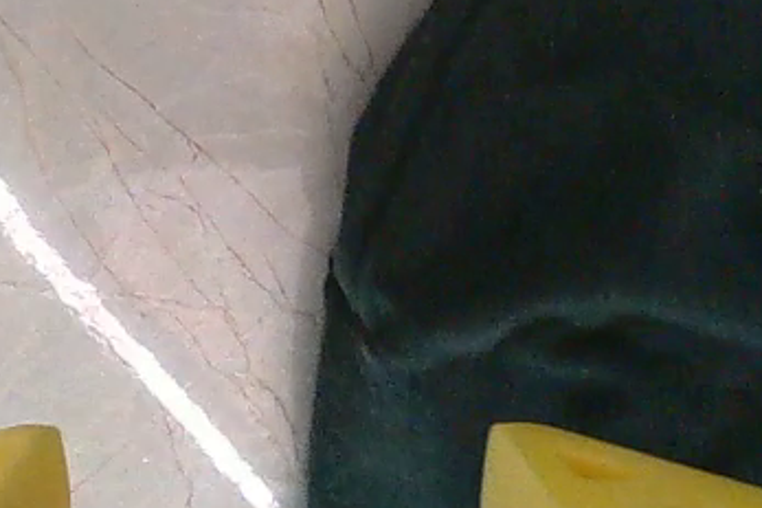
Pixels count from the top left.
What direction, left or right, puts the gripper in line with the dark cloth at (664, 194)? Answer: Right
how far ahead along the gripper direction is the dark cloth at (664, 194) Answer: 0.060 m
